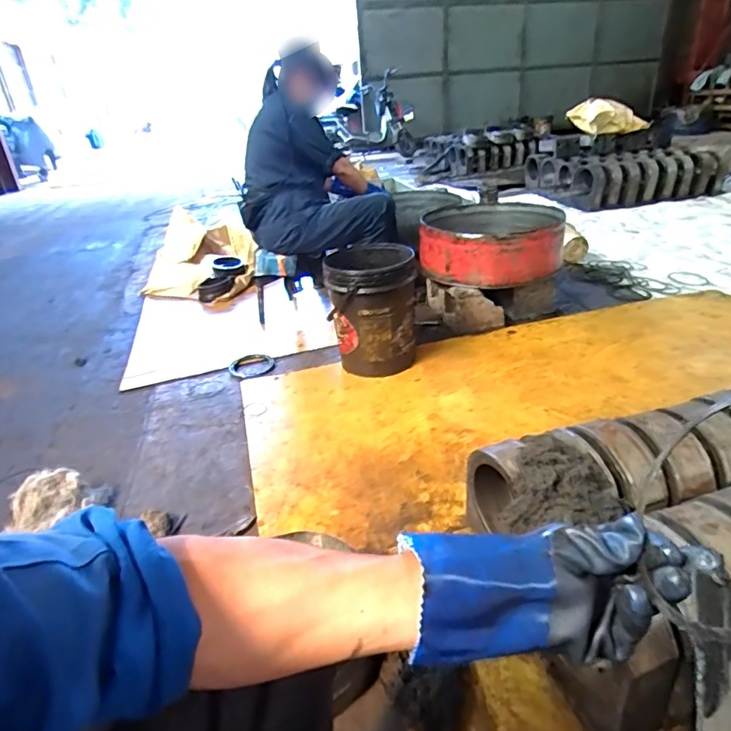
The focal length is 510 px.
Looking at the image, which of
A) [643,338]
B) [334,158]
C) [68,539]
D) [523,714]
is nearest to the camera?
[68,539]

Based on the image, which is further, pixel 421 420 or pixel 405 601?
pixel 421 420

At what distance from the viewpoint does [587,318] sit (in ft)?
6.824

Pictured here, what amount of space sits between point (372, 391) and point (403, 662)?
96.1cm

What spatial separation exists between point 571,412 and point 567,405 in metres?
0.037

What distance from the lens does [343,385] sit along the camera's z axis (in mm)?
1756

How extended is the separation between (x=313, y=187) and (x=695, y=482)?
1.714 meters

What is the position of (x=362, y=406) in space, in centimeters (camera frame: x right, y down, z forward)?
(-0.8, 13.0, 163.9)

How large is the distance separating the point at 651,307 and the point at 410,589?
7.136 ft

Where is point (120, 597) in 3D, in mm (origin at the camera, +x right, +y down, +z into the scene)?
(-149, 140, 317)

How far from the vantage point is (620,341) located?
1875 mm

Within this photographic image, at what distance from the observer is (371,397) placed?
167.5 cm

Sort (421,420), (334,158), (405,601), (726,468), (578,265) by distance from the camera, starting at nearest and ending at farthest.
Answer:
(405,601) → (726,468) → (421,420) → (334,158) → (578,265)

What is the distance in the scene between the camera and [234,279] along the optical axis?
2814 millimetres

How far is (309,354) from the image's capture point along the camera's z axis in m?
1.988

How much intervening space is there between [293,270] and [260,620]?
2014 millimetres

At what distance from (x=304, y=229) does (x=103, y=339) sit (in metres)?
1.118

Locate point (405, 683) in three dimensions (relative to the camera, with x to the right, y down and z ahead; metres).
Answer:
(0.061, 0.483, 0.790)

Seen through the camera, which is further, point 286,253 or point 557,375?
point 286,253

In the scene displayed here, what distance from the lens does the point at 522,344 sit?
1895 millimetres

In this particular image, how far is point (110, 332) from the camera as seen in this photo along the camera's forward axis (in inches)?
97.18

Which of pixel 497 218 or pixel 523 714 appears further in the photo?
pixel 497 218

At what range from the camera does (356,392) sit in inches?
67.94
